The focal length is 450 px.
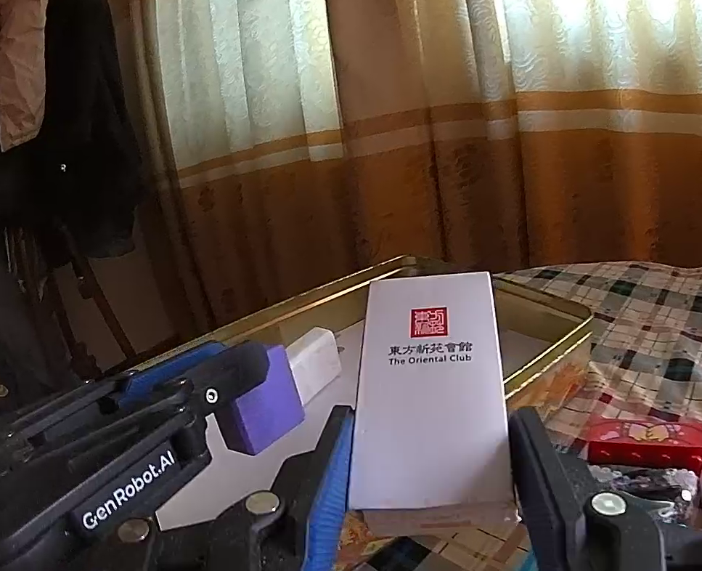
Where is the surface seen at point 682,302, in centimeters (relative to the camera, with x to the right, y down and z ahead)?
(28.8, 1.3, 31.3)

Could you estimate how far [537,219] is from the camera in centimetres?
68.0

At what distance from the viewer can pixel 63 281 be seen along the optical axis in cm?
128.8

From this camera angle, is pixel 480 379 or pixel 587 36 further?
pixel 587 36

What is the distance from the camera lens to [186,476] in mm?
108

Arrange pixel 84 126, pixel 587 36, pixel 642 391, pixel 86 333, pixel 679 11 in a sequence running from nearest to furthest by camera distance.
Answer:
pixel 642 391, pixel 679 11, pixel 587 36, pixel 84 126, pixel 86 333

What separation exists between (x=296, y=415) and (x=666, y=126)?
636 mm

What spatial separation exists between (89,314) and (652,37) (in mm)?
1694

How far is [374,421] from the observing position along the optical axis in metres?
0.110

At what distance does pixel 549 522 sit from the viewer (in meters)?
0.068

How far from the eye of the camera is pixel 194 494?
0.753 ft

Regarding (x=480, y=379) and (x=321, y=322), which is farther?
(x=321, y=322)

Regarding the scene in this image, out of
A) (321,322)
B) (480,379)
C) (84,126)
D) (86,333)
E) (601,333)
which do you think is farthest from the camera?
(86,333)

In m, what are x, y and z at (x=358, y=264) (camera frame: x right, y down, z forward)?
(0.016, -0.042, 0.921)

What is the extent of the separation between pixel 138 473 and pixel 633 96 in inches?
26.93

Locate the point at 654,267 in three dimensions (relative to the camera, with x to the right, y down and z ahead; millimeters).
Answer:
(304, -21, 377)

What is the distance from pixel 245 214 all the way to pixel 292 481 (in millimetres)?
1199

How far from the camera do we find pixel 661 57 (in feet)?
1.594

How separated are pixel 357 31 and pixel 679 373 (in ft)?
2.343

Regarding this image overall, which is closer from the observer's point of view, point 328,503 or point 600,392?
point 328,503

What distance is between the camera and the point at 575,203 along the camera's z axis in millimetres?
651

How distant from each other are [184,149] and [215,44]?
0.372 metres

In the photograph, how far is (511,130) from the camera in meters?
0.659
